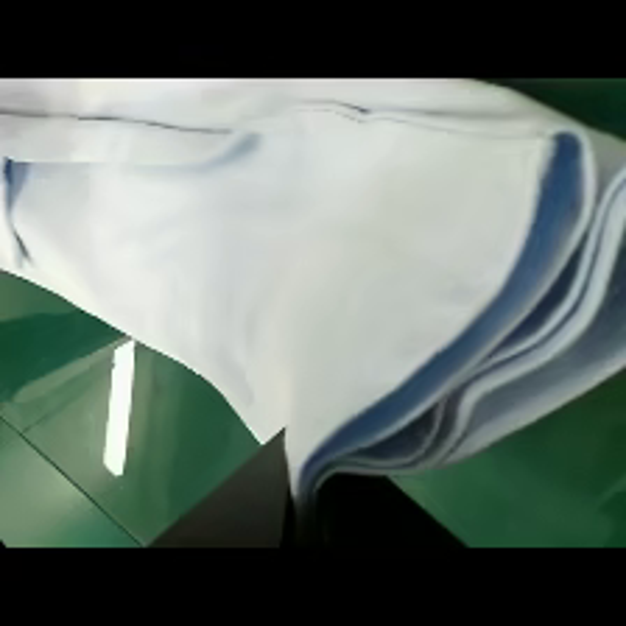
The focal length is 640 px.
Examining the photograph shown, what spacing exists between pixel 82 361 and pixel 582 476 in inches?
15.10

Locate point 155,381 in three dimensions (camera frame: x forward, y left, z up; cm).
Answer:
(47.4, 8.6, -2.5)

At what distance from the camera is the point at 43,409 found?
1.955 ft

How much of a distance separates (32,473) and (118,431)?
0.576ft

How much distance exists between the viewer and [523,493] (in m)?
0.312

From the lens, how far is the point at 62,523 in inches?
24.96

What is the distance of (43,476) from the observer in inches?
24.85

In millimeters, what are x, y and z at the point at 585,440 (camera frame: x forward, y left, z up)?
(284, -139, -41)

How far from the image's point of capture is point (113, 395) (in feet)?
1.694

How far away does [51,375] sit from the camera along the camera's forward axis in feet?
1.865

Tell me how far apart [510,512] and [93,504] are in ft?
1.282

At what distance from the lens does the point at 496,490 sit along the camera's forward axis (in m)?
0.321

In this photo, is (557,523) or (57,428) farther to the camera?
(57,428)

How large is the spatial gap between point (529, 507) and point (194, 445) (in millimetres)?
239

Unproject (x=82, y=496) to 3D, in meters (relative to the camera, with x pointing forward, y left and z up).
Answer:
(0.594, 0.175, -0.137)

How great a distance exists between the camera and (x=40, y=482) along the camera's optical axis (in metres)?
0.640

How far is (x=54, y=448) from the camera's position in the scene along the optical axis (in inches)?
23.86

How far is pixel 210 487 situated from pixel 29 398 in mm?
238

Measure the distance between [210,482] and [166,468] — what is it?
5.0cm

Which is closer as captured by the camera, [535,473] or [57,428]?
[535,473]

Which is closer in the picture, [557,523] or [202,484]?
[557,523]
